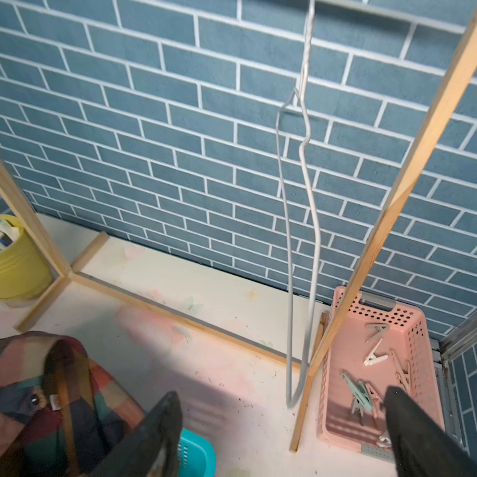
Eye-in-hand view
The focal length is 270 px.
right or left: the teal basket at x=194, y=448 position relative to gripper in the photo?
left
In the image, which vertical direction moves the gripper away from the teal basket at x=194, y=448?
up
